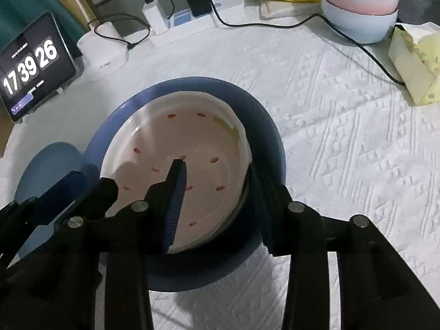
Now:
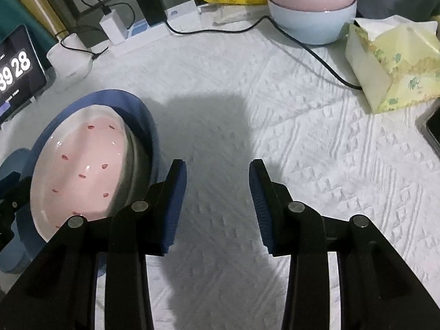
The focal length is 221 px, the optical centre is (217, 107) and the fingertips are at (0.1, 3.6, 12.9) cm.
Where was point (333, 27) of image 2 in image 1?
[380, 29]
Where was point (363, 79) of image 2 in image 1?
[406, 76]
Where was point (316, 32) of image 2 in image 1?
[366, 33]
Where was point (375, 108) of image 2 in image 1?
[418, 101]
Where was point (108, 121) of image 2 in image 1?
[197, 109]
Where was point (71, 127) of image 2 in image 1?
[146, 118]
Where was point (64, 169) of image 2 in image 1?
[136, 163]
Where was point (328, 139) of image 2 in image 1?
[383, 127]
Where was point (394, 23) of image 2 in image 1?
[430, 30]
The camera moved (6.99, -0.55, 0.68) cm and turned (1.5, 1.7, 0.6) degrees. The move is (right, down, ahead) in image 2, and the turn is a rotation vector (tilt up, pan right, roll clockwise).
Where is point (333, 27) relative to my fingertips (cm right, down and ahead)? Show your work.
In image 1: (380, 29)
Lens distortion: too large to triangulate
Estimated depth ≈ 21.0 cm
Right of the camera ≈ 12.9 cm
Down from the camera ≈ -8.8 cm
From the fingertips = (right, down, depth) − fingertips = (12.9, -8.8, 21.0) − (0.1, 3.6, 12.9) = (12.8, -12.4, 8.1) cm
Between the fingers? no
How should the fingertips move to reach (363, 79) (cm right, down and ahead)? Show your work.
In image 1: (406, 76)
Lens distortion: too large to triangulate
Estimated depth ≈ 18.9 cm
Right of the camera ≈ 14.9 cm
Down from the camera ≈ -2.8 cm
From the fingertips = (right, down, depth) − fingertips = (14.9, -2.8, 18.9) − (0.1, 3.6, 12.9) = (14.8, -6.4, 6.0) cm
Between the fingers? no
